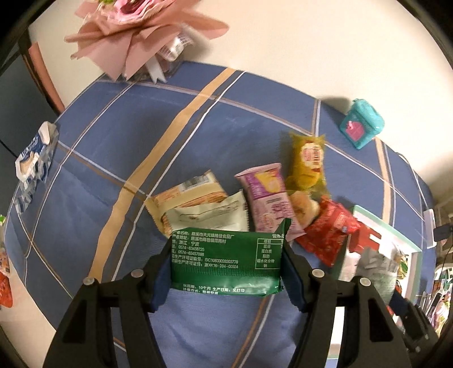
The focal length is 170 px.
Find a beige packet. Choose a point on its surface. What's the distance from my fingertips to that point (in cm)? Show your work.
Where the fingertips would meet: pixel (225, 239), depth ≈ 13.1 cm
Beige packet: pixel (207, 216), depth ≈ 18.4 cm
Ahead = object depth − fingertip depth = 18.4 − 13.1 = 5.3 cm
Right of the fingertips ≈ -1.9 cm
Down from the fingertips ≈ -1.0 cm
Total distance = √(ahead² + right² + down²) = √(5.3² + (-1.9)² + (-1.0)²) = 5.7 cm
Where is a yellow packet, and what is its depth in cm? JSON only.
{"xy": [307, 164], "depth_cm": 21.6}
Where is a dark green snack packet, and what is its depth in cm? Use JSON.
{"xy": [226, 263], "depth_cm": 9.1}
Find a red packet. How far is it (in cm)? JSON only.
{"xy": [328, 235], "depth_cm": 18.5}
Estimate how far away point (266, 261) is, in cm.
9.2
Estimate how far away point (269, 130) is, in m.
0.287
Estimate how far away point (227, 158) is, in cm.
25.9
